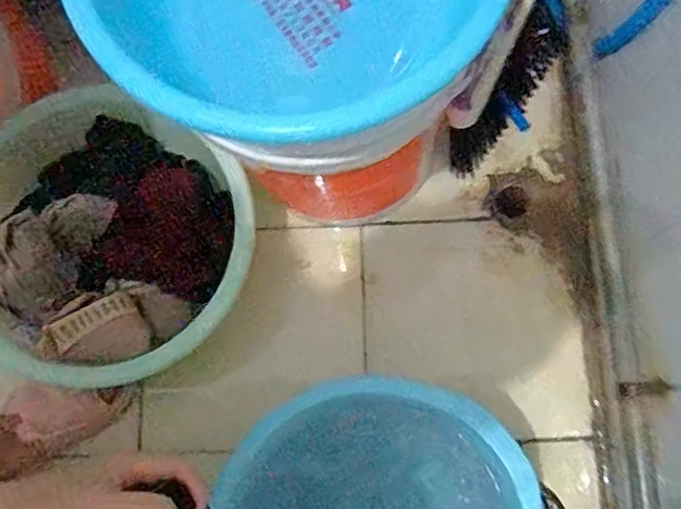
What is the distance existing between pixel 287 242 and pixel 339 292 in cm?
10.6

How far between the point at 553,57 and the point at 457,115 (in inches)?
8.27

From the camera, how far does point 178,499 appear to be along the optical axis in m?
0.34

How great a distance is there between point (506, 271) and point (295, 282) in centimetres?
30.8

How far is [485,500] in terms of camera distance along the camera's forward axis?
25.31 inches

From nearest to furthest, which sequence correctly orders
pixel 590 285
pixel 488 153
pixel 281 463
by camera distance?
pixel 281 463, pixel 590 285, pixel 488 153

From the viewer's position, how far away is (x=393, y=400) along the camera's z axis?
0.66m

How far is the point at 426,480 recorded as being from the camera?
66.0cm

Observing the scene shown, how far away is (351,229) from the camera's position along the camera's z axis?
2.778 feet

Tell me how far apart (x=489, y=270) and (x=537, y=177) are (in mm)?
151

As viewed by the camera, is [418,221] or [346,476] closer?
[346,476]

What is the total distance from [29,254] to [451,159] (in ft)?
1.81

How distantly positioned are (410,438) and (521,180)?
402 mm

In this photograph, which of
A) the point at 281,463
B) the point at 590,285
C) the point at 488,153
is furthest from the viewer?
the point at 488,153

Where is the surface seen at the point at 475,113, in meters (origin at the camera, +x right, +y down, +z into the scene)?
(0.175, -0.183, 0.758)

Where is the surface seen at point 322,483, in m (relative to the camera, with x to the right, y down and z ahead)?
(-0.019, 0.261, 0.660)

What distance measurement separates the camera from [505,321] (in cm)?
82.1

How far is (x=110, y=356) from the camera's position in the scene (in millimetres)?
704

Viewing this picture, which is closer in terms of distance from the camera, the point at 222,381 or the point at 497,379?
the point at 497,379

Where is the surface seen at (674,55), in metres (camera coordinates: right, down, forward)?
(0.341, -0.204, 0.580)

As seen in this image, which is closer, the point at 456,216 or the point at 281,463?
the point at 281,463

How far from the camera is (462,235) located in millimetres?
827

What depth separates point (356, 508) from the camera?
2.169ft
